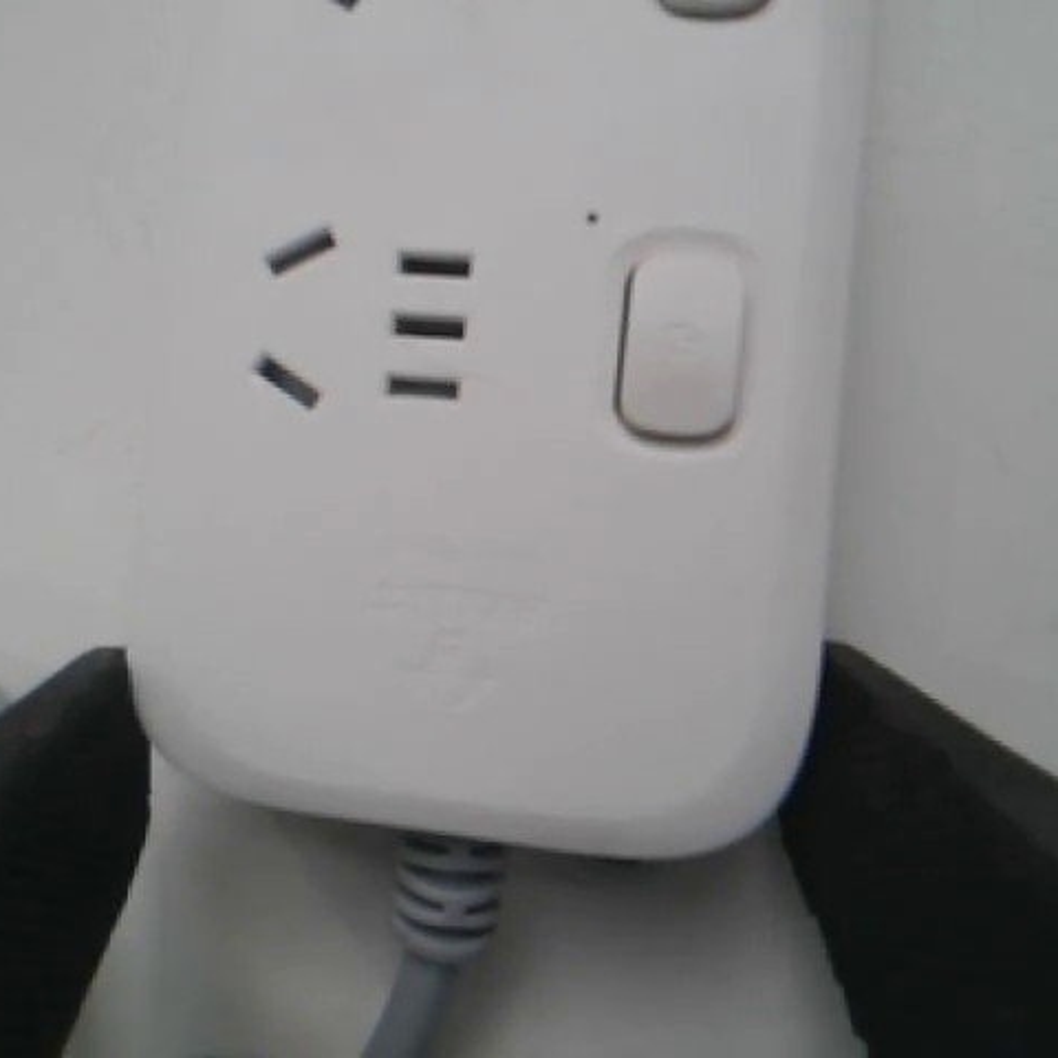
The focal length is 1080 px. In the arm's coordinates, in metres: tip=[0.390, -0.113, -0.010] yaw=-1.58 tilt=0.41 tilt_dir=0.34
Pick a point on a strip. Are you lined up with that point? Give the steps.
Strip: pixel (463, 532)
Going straight down, the gripper lands at: (474, 768)
Error right in the image ≈ 0.001 m
Error up in the image ≈ 0.027 m
Image right, in the arm's axes = (cos(yaw), sin(yaw)) = (cos(-1.58), sin(-1.58)) = (-0.009, -1.000)
Image up, in the arm's axes = (-sin(yaw), cos(yaw)) = (1.000, -0.009)
Move = error right * image right + error up * image up = 0.001 * (-0.009, -1.000) + 0.027 * (1.000, -0.009) = (0.027, -0.001) m
New position = tip + move = (0.390, -0.113) + (0.027, -0.001) = (0.417, -0.114) m
Distance to move = sqrt(0.027^2 + (-0.001)^2) = 0.027 m
Lined up (within 0.02 m)? 0.027 >= 0.02, so no
